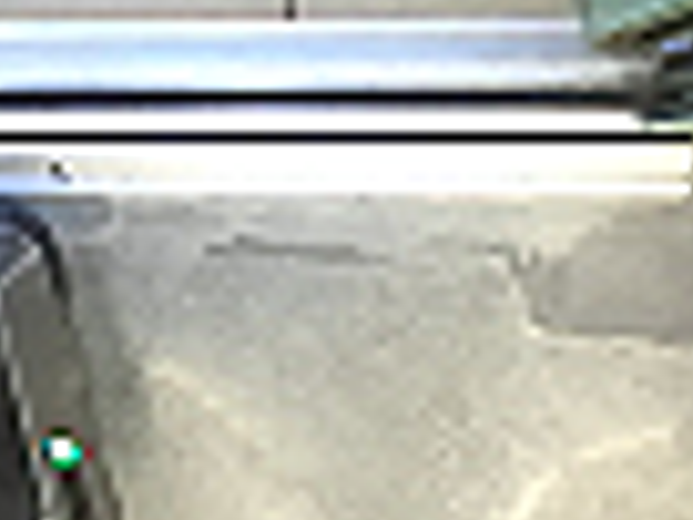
Point (524, 361) lies at roughly 38 in from the camera.
When point (259, 5) and point (25, 107) are compared by camera distance, the farther is point (25, 107).
The photo places point (249, 229) at a depth of 38 in.
By my estimate, point (341, 96) is 40 in from the camera.
The photo places point (5, 351) at a depth of 30 in.
